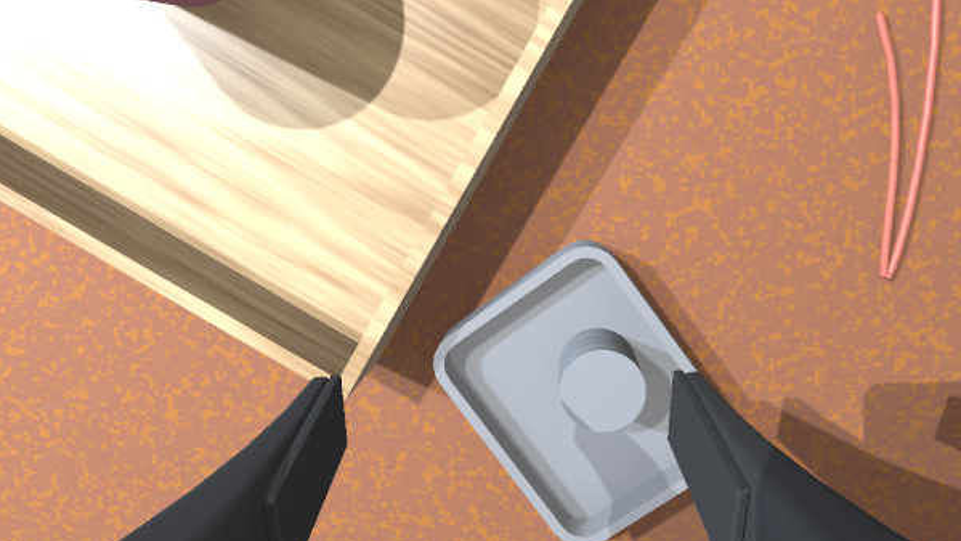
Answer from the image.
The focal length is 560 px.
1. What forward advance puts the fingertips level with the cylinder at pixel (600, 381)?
6.7 centimetres.
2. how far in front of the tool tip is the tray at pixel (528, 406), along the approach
9.0 centimetres.
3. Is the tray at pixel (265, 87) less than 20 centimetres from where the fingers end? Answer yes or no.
Yes.
